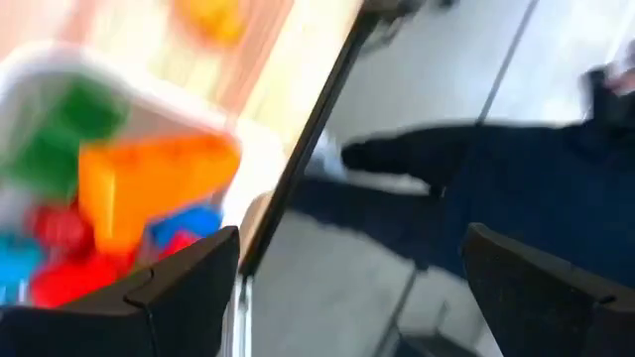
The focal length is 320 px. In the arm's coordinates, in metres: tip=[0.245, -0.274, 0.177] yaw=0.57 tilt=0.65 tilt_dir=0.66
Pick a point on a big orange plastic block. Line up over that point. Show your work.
Big orange plastic block: at (144, 178)
Going straight down, the gripper lands at: (213, 163)
Error right in the image ≈ -0.044 m
Error up in the image ≈ 0.001 m
Image right, in the arm's axes = (cos(yaw), sin(yaw)) = (cos(0.57), sin(0.57)) = (0.842, 0.540)
Image up, in the arm's axes = (-sin(yaw), cos(yaw)) = (-0.540, 0.842)
Move = error right · image right + error up · image up = -0.044 · (0.842, 0.540) + 0.001 · (-0.540, 0.842) = (-0.038, -0.023) m
Goal = tip + move = (0.245, -0.274) + (-0.038, -0.023) = (0.207, -0.297) m
Length of the move = √((-0.038)² + (-0.023)²) = 0.044 m
Already lined up (within 0.02 m)? 0.044 ≥ 0.02, so no
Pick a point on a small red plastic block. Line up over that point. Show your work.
Small red plastic block: at (71, 278)
Going straight down, the gripper lands at: (213, 163)
Error right in the image ≈ -0.087 m
Error up in the image ≈ -0.056 m
Image right, in the arm's axes = (cos(yaw), sin(yaw)) = (cos(0.57), sin(0.57)) = (0.842, 0.540)
Image up, in the arm's axes = (-sin(yaw), cos(yaw)) = (-0.540, 0.842)
Move = error right · image right + error up · image up = -0.087 · (0.842, 0.540) + (-0.056) · (-0.540, 0.842) = (-0.043, -0.094) m
Goal = tip + move = (0.245, -0.274) + (-0.043, -0.094) = (0.202, -0.368) m
Length of the move = √((-0.043)² + (-0.094)²) = 0.103 m
Already lined up (within 0.02 m)? 0.103 ≥ 0.02, so no
